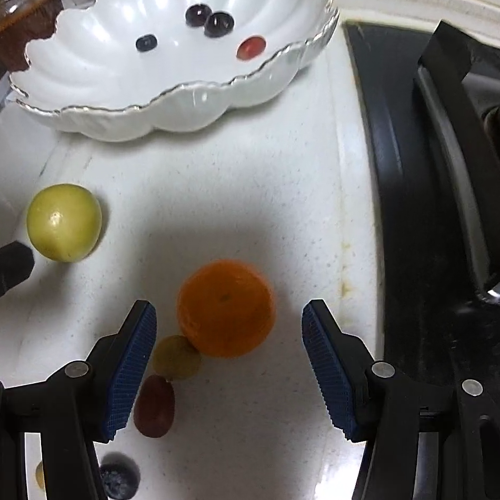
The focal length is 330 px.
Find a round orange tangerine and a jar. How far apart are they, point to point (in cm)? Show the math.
Round orange tangerine: pixel (225, 304), depth ≈ 13.3 cm
Jar: pixel (20, 7), depth ≈ 23.0 cm
Difference in the image plane ≈ 33.1 cm
Depth difference = 23.0 - 13.3 = 9.7 cm
Total distance = sqrt(difference in the image plane^2 + depth difference^2) = sqrt(33.1^2 + 9.7^2) = 34.5 cm
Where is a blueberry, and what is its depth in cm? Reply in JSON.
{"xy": [146, 43], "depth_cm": 29.0}
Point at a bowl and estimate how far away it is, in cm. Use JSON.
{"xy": [88, 81], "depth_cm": 27.8}
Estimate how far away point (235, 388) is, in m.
0.143
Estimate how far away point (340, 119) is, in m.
0.220
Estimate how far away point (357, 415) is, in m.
0.062
